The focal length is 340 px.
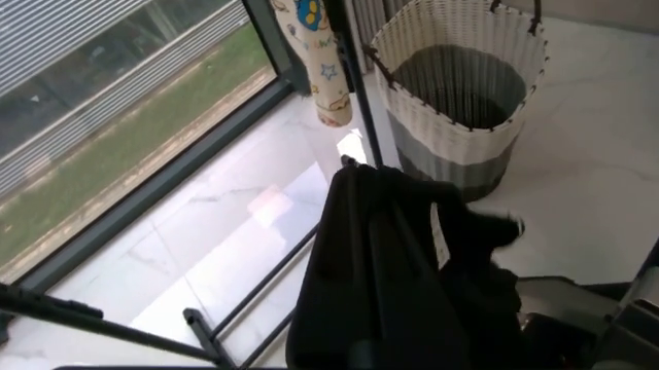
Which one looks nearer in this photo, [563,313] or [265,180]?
[563,313]

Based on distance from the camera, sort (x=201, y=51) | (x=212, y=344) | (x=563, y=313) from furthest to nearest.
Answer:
1. (x=201, y=51)
2. (x=212, y=344)
3. (x=563, y=313)

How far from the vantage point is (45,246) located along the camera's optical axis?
1060 mm

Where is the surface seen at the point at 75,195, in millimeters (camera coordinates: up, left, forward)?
(-39, 810, 1070)

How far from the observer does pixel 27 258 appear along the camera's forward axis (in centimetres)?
103.8

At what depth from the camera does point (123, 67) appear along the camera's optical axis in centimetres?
102.8

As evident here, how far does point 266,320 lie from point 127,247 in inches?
23.05

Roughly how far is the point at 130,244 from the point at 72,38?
25.00 inches

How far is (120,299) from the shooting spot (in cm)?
101.0

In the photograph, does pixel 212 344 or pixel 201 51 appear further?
pixel 201 51

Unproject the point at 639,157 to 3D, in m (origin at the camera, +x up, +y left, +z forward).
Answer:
(0.070, -0.850, 0.921)

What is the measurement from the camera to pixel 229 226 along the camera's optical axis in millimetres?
1066

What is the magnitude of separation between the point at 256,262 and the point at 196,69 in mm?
713

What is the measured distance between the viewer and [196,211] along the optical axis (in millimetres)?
1137

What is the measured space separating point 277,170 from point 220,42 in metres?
0.506

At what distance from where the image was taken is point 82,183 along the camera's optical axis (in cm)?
107.0

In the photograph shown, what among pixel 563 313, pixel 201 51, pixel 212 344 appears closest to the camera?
pixel 563 313

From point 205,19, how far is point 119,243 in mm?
811

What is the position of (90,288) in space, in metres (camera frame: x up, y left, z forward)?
(-0.330, 0.750, 1.049)

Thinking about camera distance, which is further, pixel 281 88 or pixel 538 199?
pixel 281 88

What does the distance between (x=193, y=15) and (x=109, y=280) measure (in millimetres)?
896

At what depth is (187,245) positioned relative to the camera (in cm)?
106.3

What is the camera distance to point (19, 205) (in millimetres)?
977
